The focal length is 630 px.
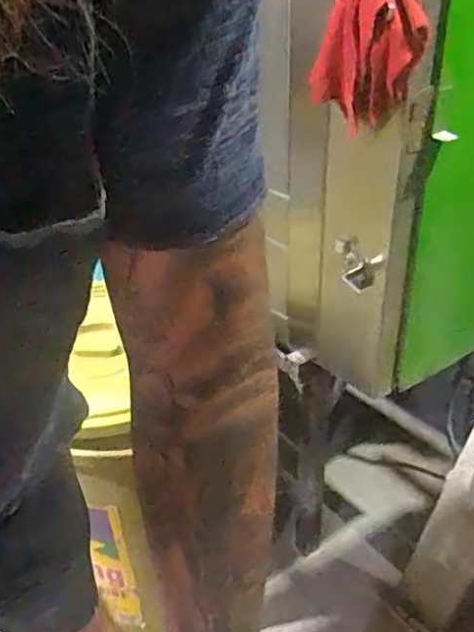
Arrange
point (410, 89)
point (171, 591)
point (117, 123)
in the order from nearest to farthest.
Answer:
point (117, 123), point (171, 591), point (410, 89)

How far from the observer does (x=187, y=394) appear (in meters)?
0.333

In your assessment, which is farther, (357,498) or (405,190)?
(357,498)

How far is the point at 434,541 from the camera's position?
106.4cm

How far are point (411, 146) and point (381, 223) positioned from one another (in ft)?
0.330

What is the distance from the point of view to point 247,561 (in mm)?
343

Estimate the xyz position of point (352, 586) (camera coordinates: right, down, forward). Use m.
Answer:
(0.249, 0.581, 1.327)

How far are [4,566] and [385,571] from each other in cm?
95.3

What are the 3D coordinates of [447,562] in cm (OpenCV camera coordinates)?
(35.2, 41.2, 104.2)

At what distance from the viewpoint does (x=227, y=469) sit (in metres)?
0.345

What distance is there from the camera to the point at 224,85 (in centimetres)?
28.3

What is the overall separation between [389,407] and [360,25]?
1.176m

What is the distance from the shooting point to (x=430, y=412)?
161.6 cm

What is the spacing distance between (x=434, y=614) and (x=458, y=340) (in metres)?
0.471

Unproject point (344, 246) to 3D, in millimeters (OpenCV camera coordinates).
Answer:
(149, -96, 895)

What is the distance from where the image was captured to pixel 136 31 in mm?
271

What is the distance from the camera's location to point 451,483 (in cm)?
102.8

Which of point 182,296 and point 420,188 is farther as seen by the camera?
point 420,188

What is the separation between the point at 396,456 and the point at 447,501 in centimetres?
55.5

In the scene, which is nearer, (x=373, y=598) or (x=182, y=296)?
(x=182, y=296)

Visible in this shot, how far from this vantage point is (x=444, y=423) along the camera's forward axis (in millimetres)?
1580

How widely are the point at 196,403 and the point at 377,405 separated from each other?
4.837 feet

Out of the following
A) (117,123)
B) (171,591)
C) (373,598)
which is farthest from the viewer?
(373,598)
